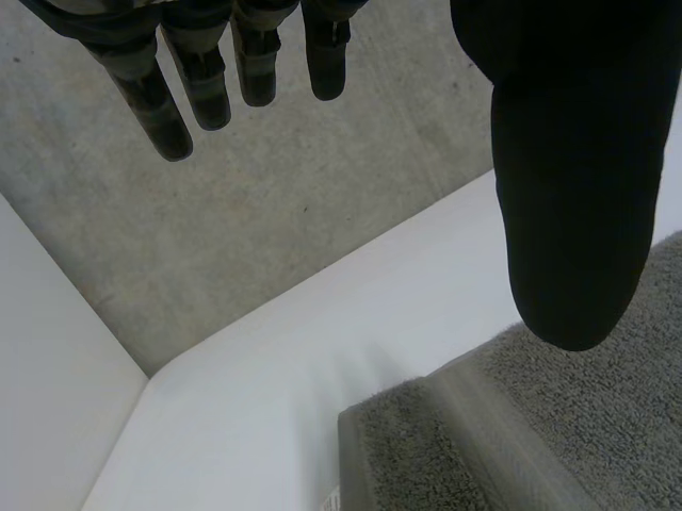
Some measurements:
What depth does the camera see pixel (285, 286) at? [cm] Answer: About 68.7 centimeters.
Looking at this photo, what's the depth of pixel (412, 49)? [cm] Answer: 64.4 centimeters from the camera.
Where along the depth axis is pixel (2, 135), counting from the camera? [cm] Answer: Depth: 57.4 centimeters.
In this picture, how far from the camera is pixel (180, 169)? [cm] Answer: It's 62.3 centimeters away.
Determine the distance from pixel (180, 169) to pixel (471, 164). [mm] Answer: Roughly 466 millimeters in a straight line.
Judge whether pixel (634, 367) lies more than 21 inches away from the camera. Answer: No.
